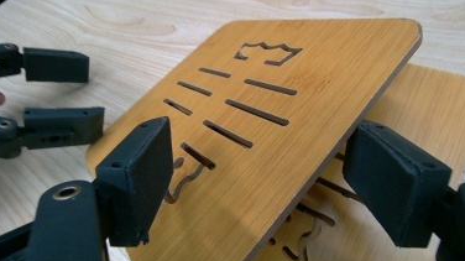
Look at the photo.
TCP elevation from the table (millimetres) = 32
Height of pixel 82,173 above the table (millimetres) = 0
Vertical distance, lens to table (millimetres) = 130
